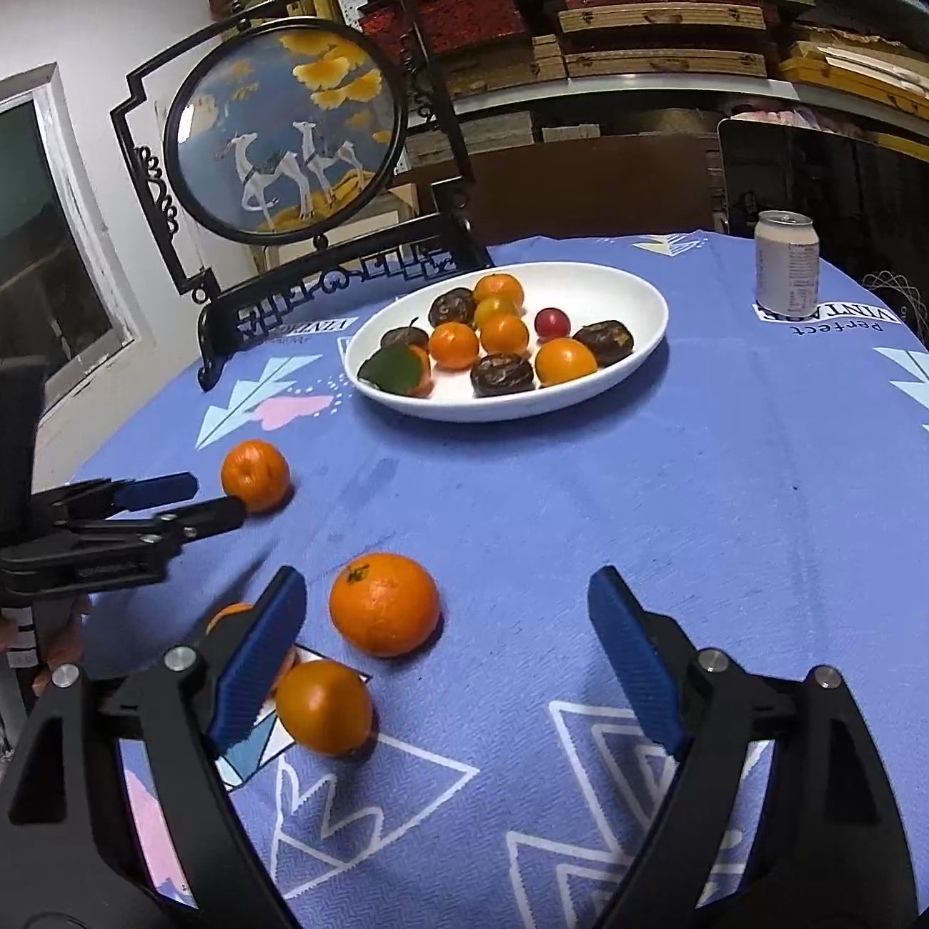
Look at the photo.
### teleop here, will the smooth orange @ <383, 598> fit between the pads at 9 cm open? Write 1 for yes and 0 for no.
1

### Of the can @ <785, 236> and the smooth orange @ <383, 598>, which sits deeper in the scene?
It's the can.

### Compute the depth of the plate @ <589, 291> in camera coordinates. Use cm.
About 36.9 cm from the camera.

